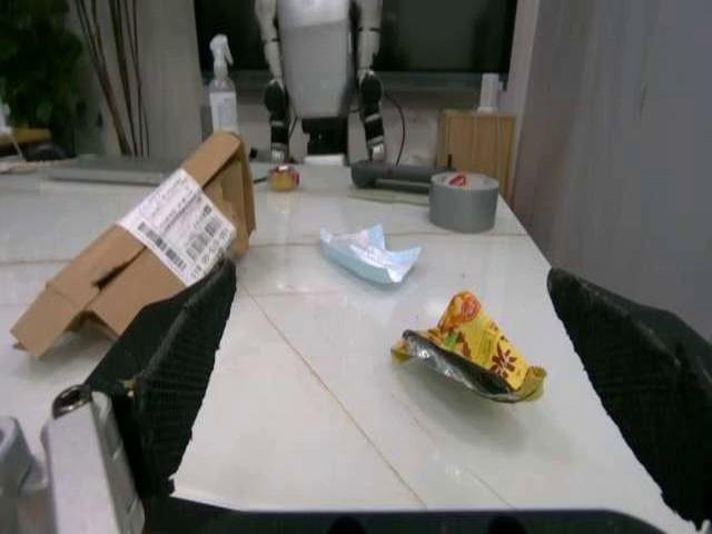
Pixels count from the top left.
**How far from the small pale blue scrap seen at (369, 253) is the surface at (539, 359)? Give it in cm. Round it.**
20

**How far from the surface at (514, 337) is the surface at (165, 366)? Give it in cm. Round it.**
30

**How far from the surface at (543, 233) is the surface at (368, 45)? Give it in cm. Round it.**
110

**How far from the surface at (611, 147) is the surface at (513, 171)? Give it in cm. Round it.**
98

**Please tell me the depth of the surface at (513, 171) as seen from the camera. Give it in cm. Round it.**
210

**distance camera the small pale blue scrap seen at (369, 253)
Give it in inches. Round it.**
17

